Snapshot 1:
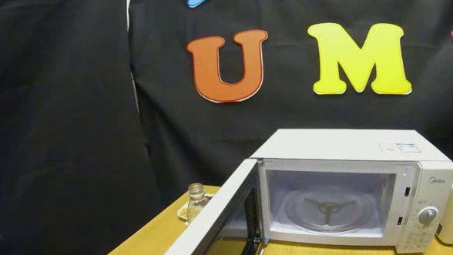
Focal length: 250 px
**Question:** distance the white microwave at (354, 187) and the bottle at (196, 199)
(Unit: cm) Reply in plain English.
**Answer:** That's roughly 42.0 cm.

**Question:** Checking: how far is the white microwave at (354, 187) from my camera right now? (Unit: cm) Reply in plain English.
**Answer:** Approximately 56.5 cm.

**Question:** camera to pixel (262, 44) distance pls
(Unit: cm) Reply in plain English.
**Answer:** Somewhere near 79.9 cm.

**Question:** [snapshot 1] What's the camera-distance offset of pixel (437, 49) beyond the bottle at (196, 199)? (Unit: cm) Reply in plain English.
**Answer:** I'd say 15.4 cm.

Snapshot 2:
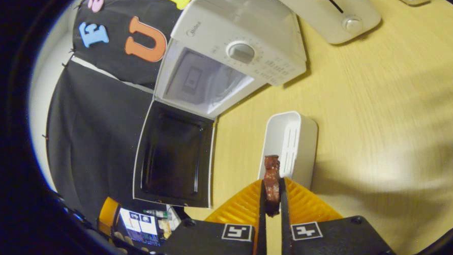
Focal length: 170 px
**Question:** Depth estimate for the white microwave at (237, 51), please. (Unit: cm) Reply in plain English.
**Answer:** Maybe 20.6 cm.

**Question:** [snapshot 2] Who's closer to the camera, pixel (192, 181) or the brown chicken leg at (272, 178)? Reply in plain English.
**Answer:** The brown chicken leg at (272, 178) is nearer the lens.

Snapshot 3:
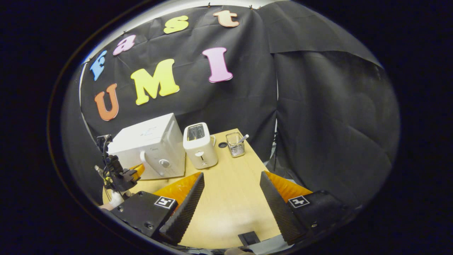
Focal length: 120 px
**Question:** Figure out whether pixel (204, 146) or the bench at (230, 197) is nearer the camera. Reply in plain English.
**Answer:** The bench at (230, 197), it seems.

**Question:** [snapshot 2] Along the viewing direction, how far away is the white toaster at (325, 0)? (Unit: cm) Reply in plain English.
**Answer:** Looks like 11.6 cm.

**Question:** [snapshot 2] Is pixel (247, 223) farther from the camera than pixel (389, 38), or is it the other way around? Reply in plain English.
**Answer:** Pixel (389, 38) sits farther back.

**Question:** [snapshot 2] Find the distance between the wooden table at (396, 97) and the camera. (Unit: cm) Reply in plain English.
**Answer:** Approximately 10.5 cm.

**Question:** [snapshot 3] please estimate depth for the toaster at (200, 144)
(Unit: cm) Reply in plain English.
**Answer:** 46.1 cm, roughly.

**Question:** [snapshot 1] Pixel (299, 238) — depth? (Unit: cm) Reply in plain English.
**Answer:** 46.6 cm, roughly.

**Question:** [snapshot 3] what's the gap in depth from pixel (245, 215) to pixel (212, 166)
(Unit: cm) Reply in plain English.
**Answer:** Estimated 24.6 cm.

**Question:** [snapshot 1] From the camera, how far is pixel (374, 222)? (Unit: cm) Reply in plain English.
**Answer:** Its depth is about 43.3 cm.

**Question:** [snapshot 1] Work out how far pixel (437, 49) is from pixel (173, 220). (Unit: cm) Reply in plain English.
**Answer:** It comes to 106.3 cm.

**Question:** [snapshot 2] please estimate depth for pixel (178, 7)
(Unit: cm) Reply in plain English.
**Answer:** Looks like 50.7 cm.

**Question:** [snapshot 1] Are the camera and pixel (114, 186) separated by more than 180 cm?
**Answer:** nope

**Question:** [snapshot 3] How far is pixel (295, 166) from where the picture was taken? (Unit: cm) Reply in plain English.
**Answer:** I'd say 91.6 cm.

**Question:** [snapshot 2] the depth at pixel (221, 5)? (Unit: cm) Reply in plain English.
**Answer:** About 15.8 cm.

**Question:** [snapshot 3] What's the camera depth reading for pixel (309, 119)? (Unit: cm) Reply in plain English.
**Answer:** That's 62.5 cm.

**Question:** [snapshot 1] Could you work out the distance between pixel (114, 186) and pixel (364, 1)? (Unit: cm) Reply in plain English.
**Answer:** It comes to 118.3 cm.

